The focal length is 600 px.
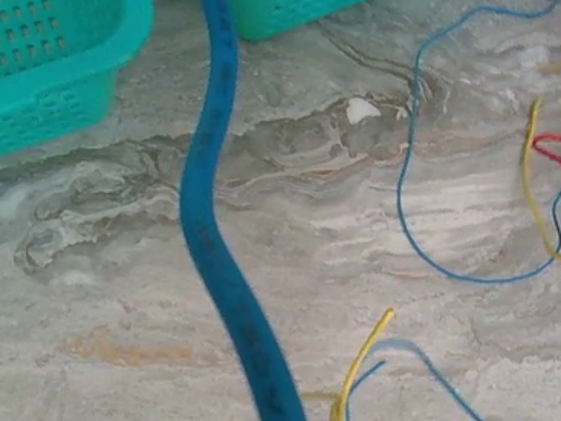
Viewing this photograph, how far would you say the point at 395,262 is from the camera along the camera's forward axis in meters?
0.357

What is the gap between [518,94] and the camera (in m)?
0.403

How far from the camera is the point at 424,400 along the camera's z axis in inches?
12.95

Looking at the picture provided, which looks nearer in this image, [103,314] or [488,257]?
[103,314]

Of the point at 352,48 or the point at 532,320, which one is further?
the point at 352,48

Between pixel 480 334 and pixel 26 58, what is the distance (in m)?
0.324

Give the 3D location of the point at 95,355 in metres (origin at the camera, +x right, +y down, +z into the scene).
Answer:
(-0.101, 0.080, 0.330)

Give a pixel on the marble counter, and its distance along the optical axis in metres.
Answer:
(55, 345), 0.332 metres

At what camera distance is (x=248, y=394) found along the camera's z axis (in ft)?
1.071

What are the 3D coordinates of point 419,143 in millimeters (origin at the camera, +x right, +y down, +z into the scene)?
(90, -43, 386)

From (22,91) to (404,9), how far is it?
265 mm

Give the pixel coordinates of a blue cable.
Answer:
(208,161)

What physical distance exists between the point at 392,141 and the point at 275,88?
0.082 m

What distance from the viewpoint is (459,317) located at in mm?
347

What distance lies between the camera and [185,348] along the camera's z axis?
1.096ft

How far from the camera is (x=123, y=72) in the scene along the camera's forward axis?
0.393 meters

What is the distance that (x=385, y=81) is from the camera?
1.312ft

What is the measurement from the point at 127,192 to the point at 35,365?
110 mm

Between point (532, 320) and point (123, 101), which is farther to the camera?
point (123, 101)
